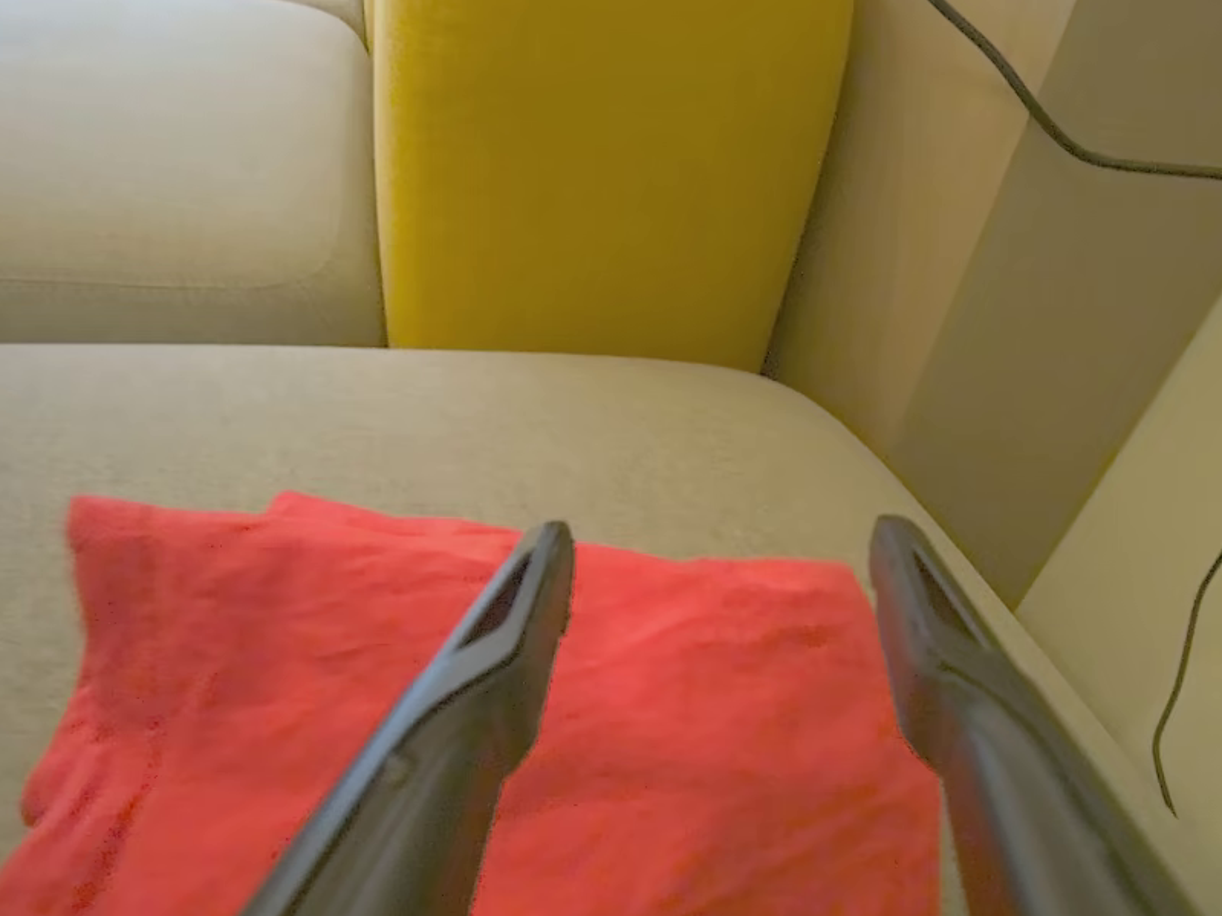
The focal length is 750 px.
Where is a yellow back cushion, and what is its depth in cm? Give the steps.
Pixel: (609, 95)
Edge pixels: (375, 118), (834, 118)
Size in the image = 834 - 375 = 459 px
Physical size: about 30.3 cm
Distance = focal length * physical size / size in the image = 750 * 30.3 / 459 = 49.5 cm
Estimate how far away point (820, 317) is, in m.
0.586
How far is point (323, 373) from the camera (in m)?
0.397
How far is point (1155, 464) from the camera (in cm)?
53.8
